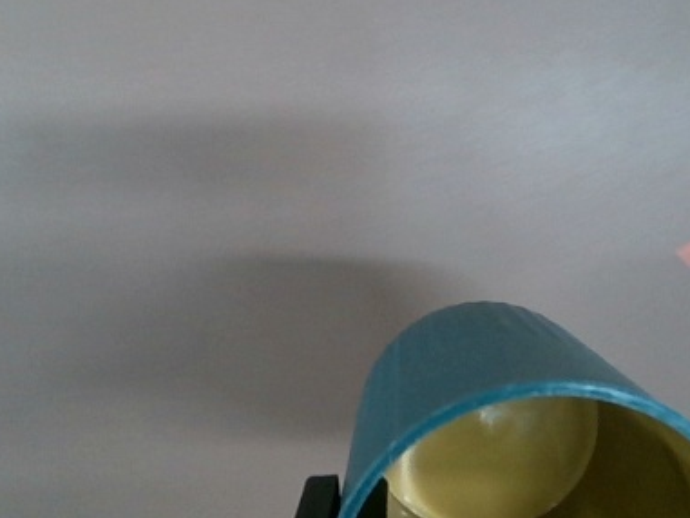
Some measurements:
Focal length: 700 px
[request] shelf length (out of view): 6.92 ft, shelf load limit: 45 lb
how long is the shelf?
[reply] 6.92 ft
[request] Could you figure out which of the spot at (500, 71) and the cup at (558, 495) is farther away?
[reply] the spot at (500, 71)
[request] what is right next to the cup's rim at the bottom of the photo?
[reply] a black gripper finger is next to the rim.
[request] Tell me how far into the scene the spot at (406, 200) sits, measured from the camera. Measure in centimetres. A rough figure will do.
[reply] roughly 30 centimetres
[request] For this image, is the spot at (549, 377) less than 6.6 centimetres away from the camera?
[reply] no
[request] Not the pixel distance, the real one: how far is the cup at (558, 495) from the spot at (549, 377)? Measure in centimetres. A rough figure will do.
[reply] roughly 10 centimetres
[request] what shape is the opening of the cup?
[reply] the opening looks round.
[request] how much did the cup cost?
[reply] can't tell from the photo
